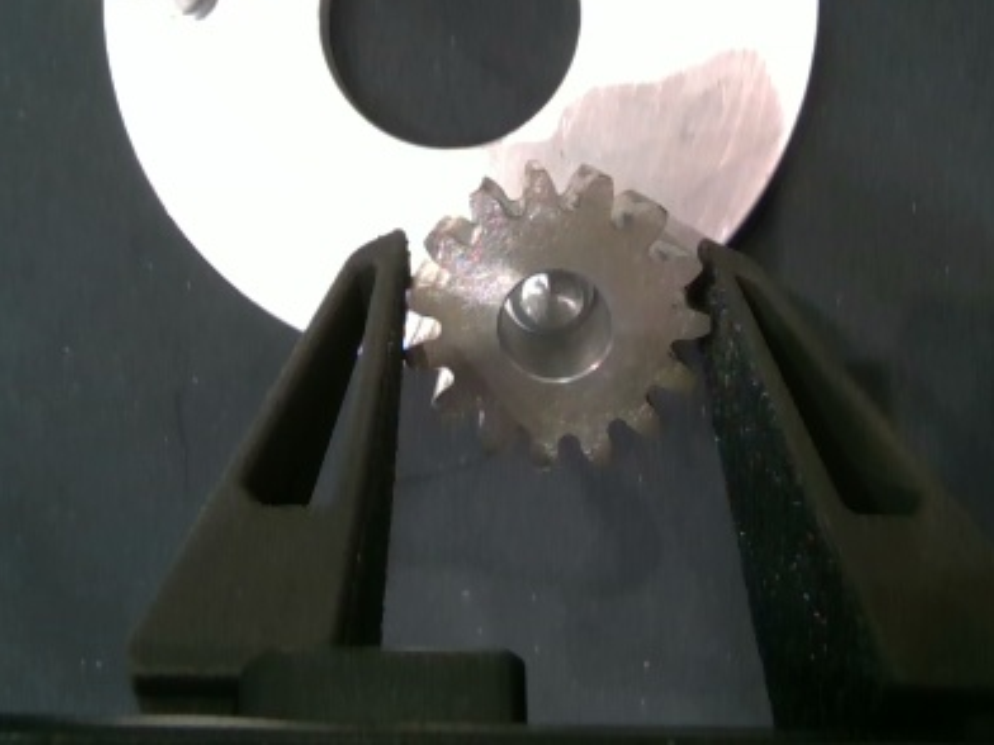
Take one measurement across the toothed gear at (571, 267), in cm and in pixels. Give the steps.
Actual size ≈ 3.7 cm
Edges: (521, 436), (600, 174)
Size in pixels = √((600 − 521)² + (436 − 174)²) = 274 px
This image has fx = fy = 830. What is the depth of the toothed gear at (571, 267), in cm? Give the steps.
Depth = focal length × actual size / size in pixels = 830 × 3.7 / 274 = 11.2 cm
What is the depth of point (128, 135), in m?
0.172
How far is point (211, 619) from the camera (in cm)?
6.7
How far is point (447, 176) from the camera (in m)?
0.162
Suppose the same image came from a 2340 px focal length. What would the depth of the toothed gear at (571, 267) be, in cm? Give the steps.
Depth = focal length × actual size / size in pixels = 2340 × 3.7 / 274 = 31.6 cm
